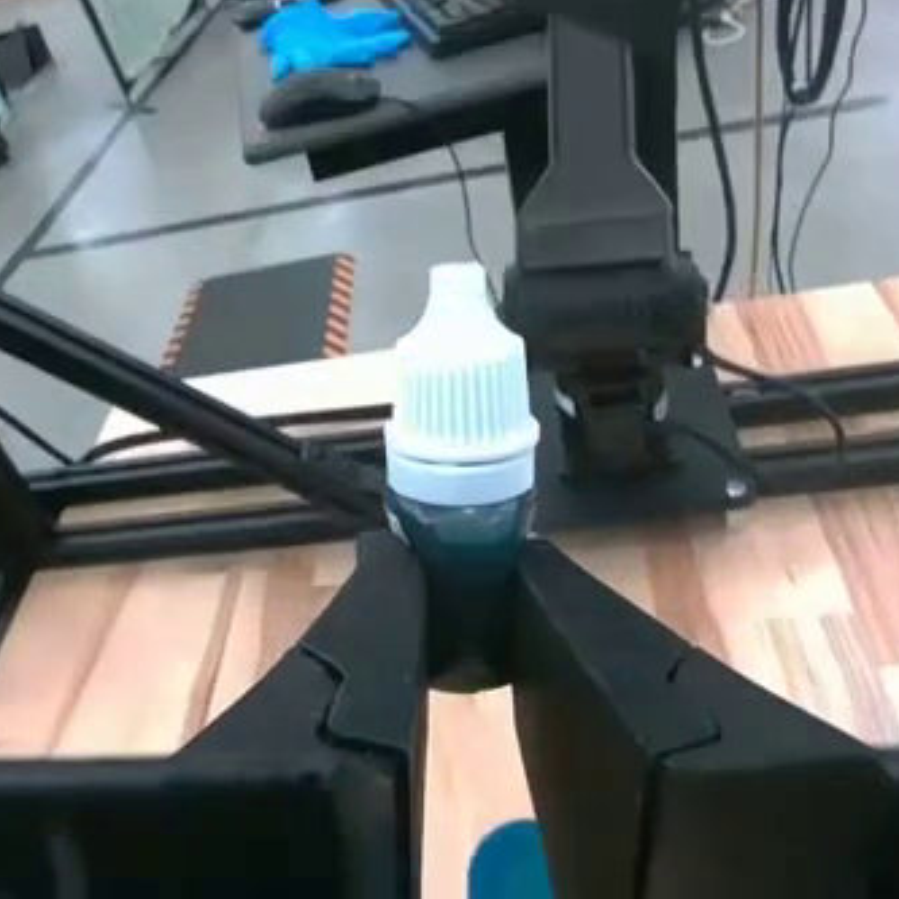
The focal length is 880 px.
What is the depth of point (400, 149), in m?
0.859
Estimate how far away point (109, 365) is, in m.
0.441
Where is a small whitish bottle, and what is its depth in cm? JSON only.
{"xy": [462, 427], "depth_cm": 9.3}
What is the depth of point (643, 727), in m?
0.062
